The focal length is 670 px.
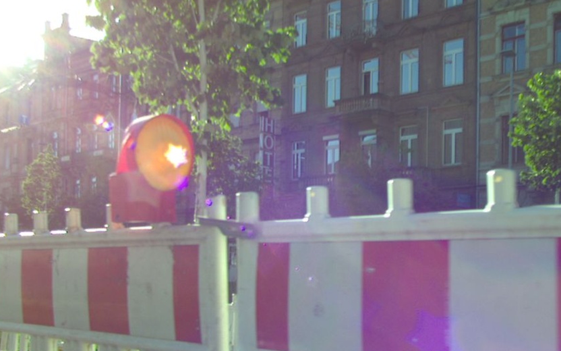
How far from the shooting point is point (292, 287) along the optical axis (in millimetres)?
37457

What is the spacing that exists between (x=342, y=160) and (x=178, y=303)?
496 inches

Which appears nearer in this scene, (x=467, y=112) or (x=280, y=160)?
(x=467, y=112)

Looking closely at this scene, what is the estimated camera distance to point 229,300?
59.4ft

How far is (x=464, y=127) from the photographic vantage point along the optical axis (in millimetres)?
31243

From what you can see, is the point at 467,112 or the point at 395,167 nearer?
the point at 395,167

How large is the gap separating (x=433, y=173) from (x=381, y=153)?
5.42 metres

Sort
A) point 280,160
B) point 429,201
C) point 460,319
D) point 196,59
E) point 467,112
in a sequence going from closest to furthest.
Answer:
point 196,59 < point 460,319 < point 429,201 < point 467,112 < point 280,160

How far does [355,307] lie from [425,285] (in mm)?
7408

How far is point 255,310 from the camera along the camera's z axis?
1656 cm

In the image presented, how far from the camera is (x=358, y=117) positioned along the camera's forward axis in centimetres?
3398

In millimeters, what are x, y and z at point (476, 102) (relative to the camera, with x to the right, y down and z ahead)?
(8875, -3127, 31005)

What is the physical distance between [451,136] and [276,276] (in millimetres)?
12222

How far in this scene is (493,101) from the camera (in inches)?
1198

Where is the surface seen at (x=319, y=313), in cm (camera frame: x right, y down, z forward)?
(90, 306, 1511)

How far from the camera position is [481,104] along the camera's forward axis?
30914 mm

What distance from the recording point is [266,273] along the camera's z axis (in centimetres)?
4115

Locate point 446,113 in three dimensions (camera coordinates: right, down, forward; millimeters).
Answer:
(7754, -2759, 31944)

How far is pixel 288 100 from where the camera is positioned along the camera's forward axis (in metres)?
6.80

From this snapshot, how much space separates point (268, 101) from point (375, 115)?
27.0 m

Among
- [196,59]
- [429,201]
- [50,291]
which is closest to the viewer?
[196,59]

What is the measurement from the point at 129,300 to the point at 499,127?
1769 centimetres

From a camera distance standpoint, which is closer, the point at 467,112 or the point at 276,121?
the point at 467,112
